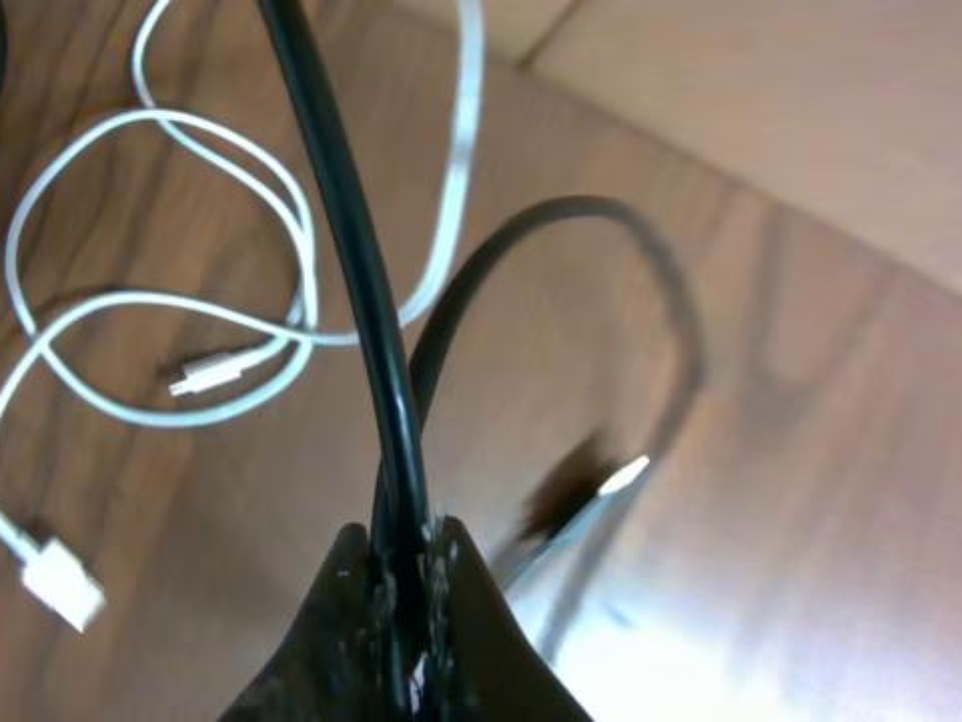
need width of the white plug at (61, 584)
1.6cm
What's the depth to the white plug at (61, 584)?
21.1cm
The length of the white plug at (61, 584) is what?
2.7cm
